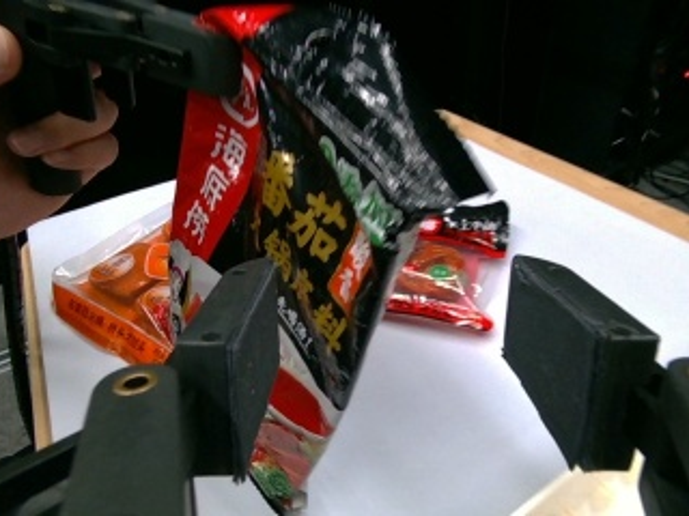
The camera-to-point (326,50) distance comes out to 0.157 m.
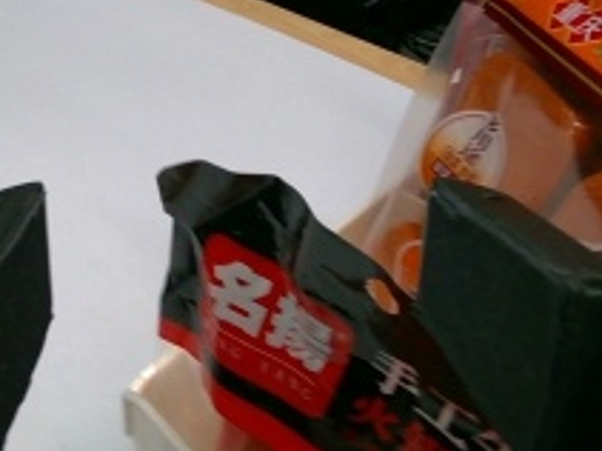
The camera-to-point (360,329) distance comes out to 0.116 m.
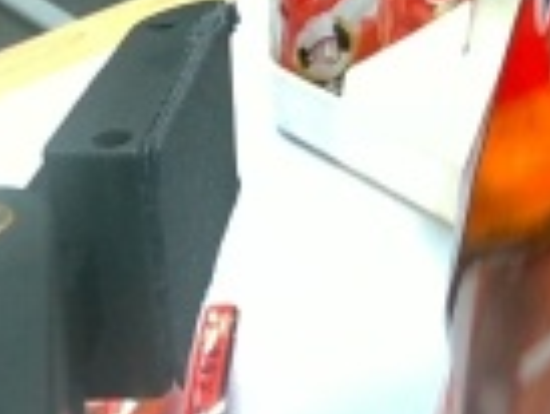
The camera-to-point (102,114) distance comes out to 0.088 m.
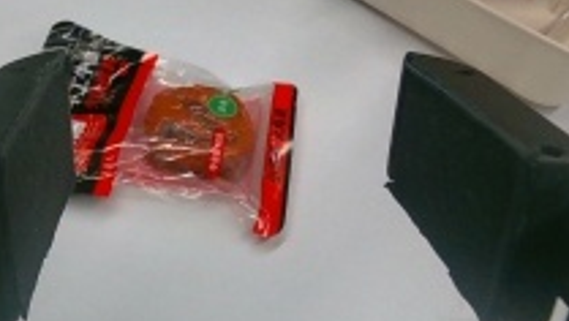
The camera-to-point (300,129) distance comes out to 0.358 m.
